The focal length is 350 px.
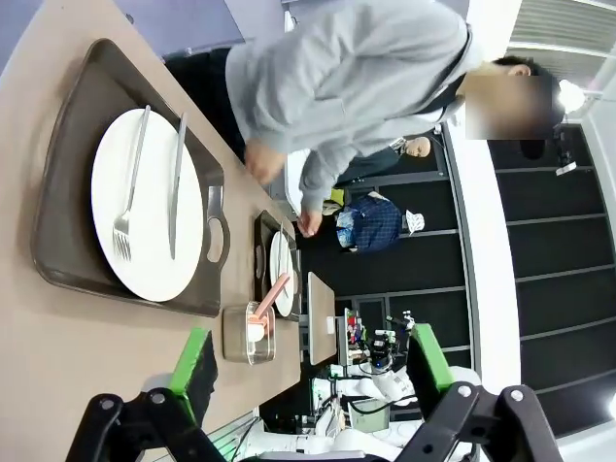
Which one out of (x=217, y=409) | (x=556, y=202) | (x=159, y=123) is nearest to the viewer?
(x=159, y=123)

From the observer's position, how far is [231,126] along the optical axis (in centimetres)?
80.6

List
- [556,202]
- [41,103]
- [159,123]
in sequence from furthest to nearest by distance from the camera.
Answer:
[556,202] > [159,123] > [41,103]

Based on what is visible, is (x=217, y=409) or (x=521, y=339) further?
(x=521, y=339)

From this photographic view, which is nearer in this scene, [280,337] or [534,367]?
[280,337]

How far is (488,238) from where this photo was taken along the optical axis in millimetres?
3614

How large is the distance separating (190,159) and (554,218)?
13.869ft

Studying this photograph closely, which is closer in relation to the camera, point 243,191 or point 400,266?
point 243,191

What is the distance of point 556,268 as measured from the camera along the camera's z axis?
129.71 inches

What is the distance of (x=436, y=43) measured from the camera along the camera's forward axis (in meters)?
0.604

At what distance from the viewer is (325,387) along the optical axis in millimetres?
2129

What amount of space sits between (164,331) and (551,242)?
419.5cm

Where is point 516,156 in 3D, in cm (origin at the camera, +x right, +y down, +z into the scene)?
(256.4, -92.3, 376.4)

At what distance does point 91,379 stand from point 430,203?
4.329m

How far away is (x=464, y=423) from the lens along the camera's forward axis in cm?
8.3

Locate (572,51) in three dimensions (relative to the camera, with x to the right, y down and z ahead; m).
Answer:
(2.807, -1.916, 2.628)

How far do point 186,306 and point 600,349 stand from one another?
4.439 metres

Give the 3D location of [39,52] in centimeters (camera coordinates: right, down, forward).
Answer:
(-27.4, -18.3, 25.1)

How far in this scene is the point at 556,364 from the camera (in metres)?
3.017

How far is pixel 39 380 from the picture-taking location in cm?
23.3

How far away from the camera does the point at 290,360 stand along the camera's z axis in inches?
44.00

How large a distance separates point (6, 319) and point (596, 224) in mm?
4815

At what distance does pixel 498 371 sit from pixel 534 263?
1.259 meters
